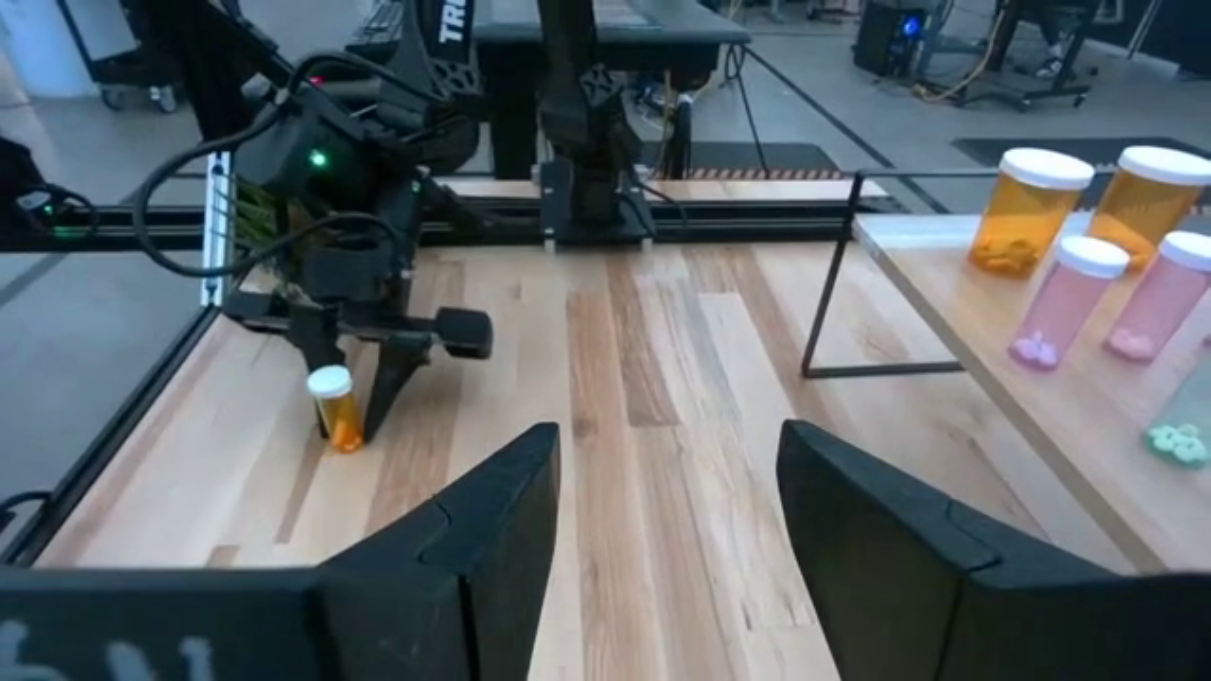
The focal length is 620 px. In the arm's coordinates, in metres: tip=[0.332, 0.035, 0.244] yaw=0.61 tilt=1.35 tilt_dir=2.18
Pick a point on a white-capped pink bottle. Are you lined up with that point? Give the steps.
White-capped pink bottle: at (1175, 282)
Spot straight below the gripper: below the picture
Gap right in the picture ~ 0.249 m
Gap up in the picture ~ 0.173 m
Picture right, in the arm's axes = (cos(yaw), sin(yaw)) = (cos(0.61), sin(0.61)) = (0.820, 0.573)
Picture up, in the arm's axes = (-sin(yaw), cos(yaw)) = (-0.573, 0.820)
Move = gap right * picture right + gap up * picture up = 0.249 * (0.820, 0.573) + 0.173 * (-0.573, 0.820) = (0.105, 0.285) m
Goal = tip + move = (0.332, 0.035) + (0.105, 0.285) = (0.437, 0.320) m
Length of the move = sqrt(0.105**2 + 0.285**2) = 0.304 m
Lined up (within 0.02 m)? 0.304 >= 0.02, so no
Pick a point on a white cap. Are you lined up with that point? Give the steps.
White cap: at (1045, 169)
Spot straight below the gripper: below the picture
Gap right in the picture ~ 0.228 m
Gap up in the picture ~ 0.259 m
Picture right, in the arm's axes = (cos(yaw), sin(yaw)) = (cos(0.61), sin(0.61)) = (0.820, 0.573)
Picture up, in the arm's axes = (-sin(yaw), cos(yaw)) = (-0.573, 0.820)
Move = gap right * picture right + gap up * picture up = 0.228 * (0.820, 0.573) + 0.259 * (-0.573, 0.820) = (0.039, 0.343) m
Goal = tip + move = (0.332, 0.035) + (0.039, 0.343) = (0.371, 0.378) m
Length of the move = sqrt(0.039**2 + 0.343**2) = 0.345 m
Lined up (within 0.02 m)? 0.345 >= 0.02, so no
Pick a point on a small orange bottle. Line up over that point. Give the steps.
Small orange bottle: at (330, 381)
Spot straight below the gripper: below the picture
Gap right in the picture ~ -0.199 m
Gap up in the picture ~ 0.240 m
Picture right, in the arm's axes = (cos(yaw), sin(yaw)) = (cos(0.61), sin(0.61)) = (0.820, 0.573)
Picture up, in the arm's axes = (-sin(yaw), cos(yaw)) = (-0.573, 0.820)
Move = gap right * picture right + gap up * picture up = -0.199 * (0.820, 0.573) + 0.240 * (-0.573, 0.820) = (-0.301, 0.083) m
Goal = tip + move = (0.332, 0.035) + (-0.301, 0.083) = (0.031, 0.118) m
Length of the move = sqrt((-0.301)**2 + 0.083**2) = 0.312 m
Lined up already (within 0.02 m)? 0.312 >= 0.02, so no
